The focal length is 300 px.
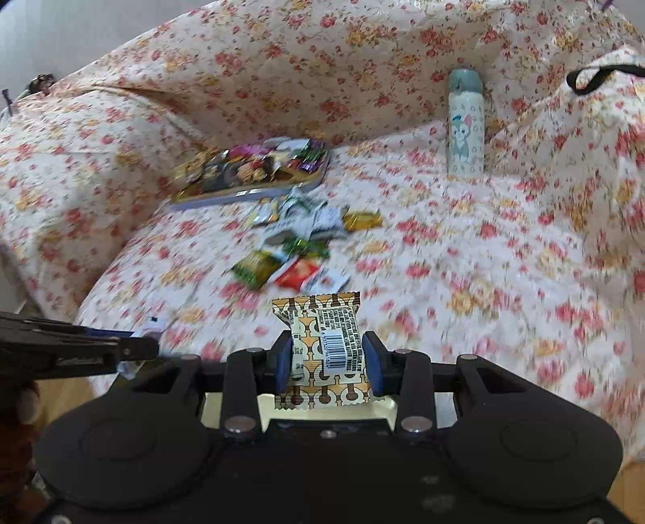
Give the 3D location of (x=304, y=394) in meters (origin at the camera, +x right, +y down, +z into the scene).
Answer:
(-0.012, 0.060, 0.130)

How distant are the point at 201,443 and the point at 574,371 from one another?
295mm

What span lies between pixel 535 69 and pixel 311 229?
1.499ft

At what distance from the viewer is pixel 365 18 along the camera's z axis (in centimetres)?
37.8

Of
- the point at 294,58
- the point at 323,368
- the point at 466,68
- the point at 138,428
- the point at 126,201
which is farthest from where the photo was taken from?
the point at 126,201

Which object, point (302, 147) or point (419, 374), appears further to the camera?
point (302, 147)

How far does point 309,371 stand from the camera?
0.440 feet

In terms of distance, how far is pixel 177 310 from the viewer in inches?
13.15

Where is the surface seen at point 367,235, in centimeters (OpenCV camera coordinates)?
(4.7, -3.7, 38.8)

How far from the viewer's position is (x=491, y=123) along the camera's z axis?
44.9 cm

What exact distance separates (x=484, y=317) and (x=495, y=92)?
0.410m

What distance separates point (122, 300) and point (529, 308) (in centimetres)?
52.1

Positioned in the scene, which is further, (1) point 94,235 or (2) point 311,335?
(1) point 94,235

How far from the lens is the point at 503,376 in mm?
74

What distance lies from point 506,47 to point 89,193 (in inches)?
30.02

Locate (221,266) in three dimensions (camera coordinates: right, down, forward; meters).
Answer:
(-0.147, 0.003, 0.386)

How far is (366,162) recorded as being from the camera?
0.561 meters

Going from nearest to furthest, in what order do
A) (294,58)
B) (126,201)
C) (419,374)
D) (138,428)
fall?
(138,428), (419,374), (294,58), (126,201)

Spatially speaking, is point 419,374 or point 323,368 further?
point 323,368

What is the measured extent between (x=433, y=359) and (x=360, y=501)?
227 millimetres

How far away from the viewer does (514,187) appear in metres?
0.413

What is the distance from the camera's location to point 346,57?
0.436 m

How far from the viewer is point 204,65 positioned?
0.466 m
